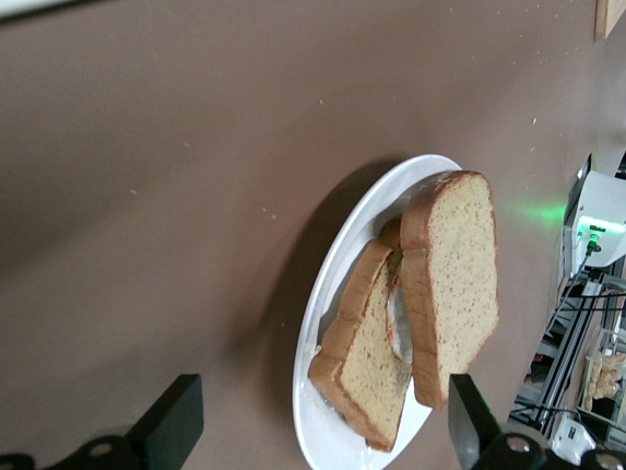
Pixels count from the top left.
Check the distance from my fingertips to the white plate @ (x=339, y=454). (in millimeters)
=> 125 mm
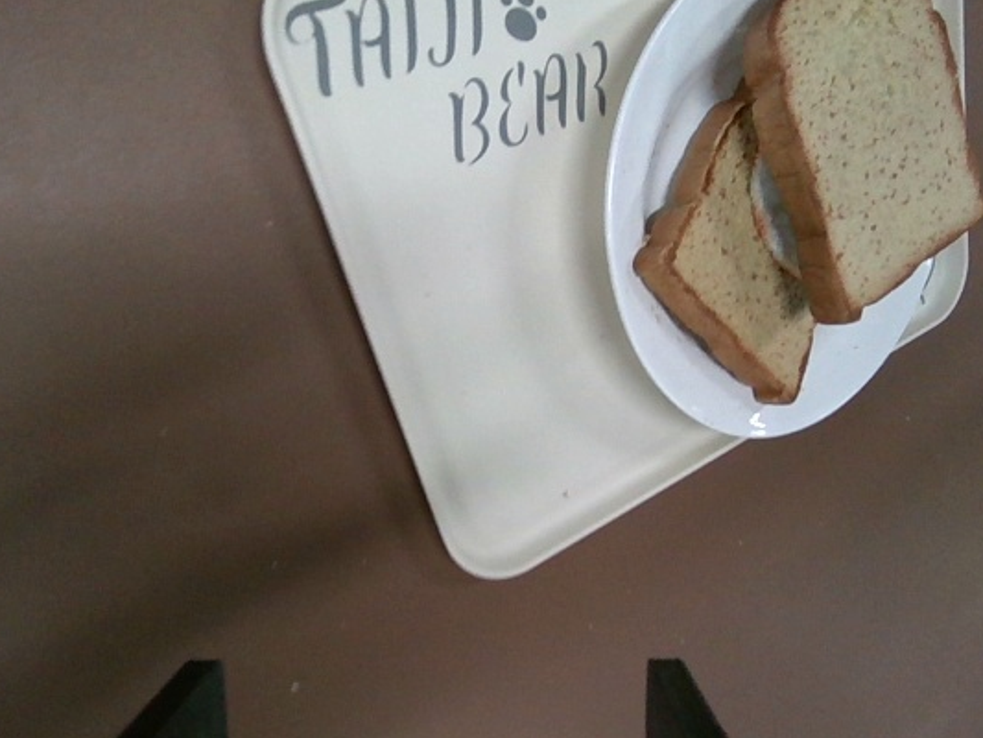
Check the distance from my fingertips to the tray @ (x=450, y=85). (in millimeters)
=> 217 mm
